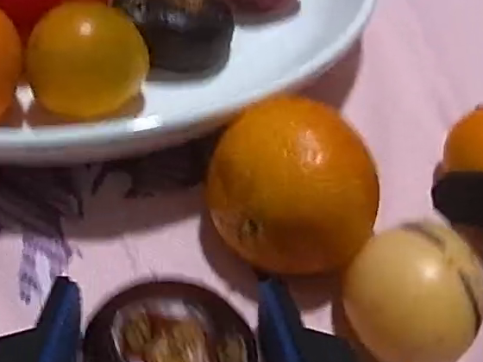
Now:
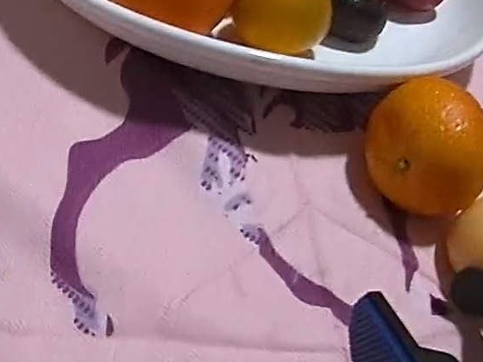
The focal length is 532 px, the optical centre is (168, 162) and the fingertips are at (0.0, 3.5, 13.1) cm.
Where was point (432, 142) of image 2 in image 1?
[275, 193]
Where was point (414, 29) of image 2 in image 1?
[272, 33]
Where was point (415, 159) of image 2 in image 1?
[259, 217]
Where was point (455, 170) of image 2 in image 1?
[318, 219]
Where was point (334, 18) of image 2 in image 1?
[153, 53]
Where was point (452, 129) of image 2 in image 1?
[301, 169]
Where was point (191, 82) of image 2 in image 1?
[2, 175]
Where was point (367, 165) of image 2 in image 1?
[217, 228]
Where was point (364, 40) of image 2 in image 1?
[206, 66]
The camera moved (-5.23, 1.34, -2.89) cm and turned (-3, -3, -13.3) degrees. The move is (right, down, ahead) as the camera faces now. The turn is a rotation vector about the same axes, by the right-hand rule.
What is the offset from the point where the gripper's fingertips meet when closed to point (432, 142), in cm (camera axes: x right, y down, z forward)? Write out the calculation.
Same point in image 1: (275, 193)
Lens distortion: too large to triangulate
Estimated depth ≈ 15.0 cm
Right of the camera ≈ 8.2 cm
Down from the camera ≈ -0.6 cm
Offset = (right, down, depth) − fingertips = (8.2, -0.6, 15.0) − (0.0, 3.5, 13.1) = (8.2, -4.1, 1.9) cm
Between the fingers? no
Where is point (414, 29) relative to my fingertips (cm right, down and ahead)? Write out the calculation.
Same point in image 1: (272, 33)
Lens distortion: too large to triangulate
Estimated depth ≈ 23.2 cm
Right of the camera ≈ 11.9 cm
Down from the camera ≈ -6.4 cm
Offset = (right, down, depth) − fingertips = (11.9, -6.4, 23.2) − (0.0, 3.5, 13.1) = (11.9, -9.9, 10.1) cm
Between the fingers? no
